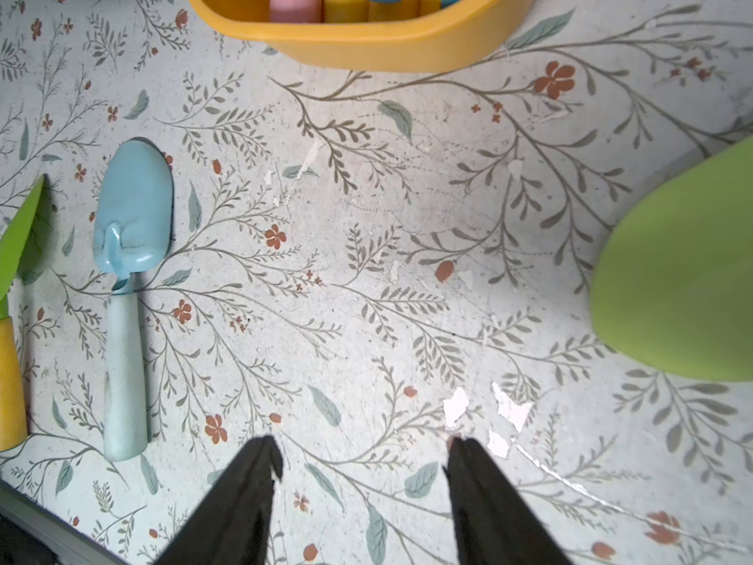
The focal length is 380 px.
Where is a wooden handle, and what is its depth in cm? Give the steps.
Position in the image: (5, 389)
Opposite edges: (1, 319), (7, 449)
Span in the image = sqrt((7 - 1)**2 + (449 - 319)**2) = 130 px
Physical span ~ 9.9 cm
Distance from the camera = focal length * physical span / span in the image = 380 * 9.9 / 130 = 28.9 cm
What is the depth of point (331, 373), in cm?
21.7
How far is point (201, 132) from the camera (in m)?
0.259
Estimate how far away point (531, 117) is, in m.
0.177
